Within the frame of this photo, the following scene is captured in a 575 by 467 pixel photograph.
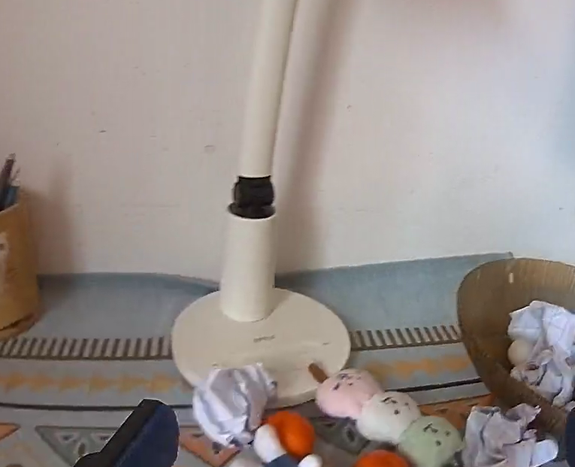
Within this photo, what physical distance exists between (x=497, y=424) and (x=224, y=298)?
10.14 inches

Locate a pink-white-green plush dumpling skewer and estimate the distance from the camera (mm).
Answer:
(388,416), 300 mm

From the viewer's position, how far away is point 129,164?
0.42 m

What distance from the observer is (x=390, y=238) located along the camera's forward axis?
19.84 inches

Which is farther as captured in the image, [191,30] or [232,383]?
[191,30]

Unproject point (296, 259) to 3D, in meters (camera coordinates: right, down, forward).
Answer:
(0.010, 0.027, 0.496)

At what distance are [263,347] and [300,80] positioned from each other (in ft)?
0.80

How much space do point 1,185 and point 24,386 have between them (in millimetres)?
168

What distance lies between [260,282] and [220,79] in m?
0.19

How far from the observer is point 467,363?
0.41 meters

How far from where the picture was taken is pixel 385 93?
17.07 inches

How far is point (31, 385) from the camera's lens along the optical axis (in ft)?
1.08

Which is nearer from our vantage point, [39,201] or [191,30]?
[191,30]

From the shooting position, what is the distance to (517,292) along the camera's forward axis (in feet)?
1.47

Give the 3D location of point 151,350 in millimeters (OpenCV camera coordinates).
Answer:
(-124, 101, 390)

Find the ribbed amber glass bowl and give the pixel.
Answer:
(493,295)

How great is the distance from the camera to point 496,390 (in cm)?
31.3

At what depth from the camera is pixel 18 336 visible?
0.38m

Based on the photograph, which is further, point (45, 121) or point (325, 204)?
point (325, 204)
